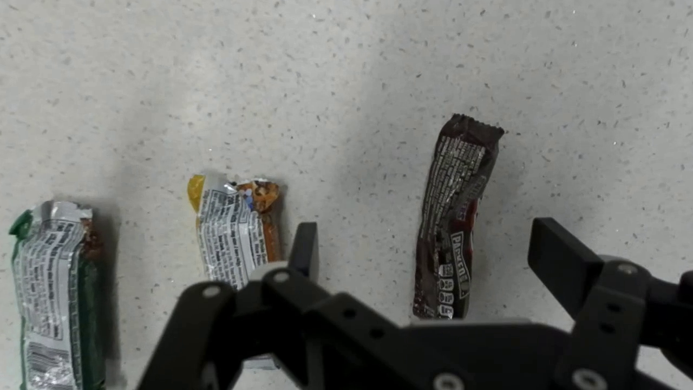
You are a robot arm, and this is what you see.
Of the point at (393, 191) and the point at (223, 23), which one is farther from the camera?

the point at (393, 191)

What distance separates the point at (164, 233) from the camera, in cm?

about 22.8cm

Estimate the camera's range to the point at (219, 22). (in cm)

about 19.4cm

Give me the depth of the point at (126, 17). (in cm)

about 19.2cm

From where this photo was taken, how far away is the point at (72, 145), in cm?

about 21.0cm

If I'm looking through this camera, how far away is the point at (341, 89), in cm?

about 20.6cm

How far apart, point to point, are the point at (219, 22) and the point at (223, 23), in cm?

about 0.2cm

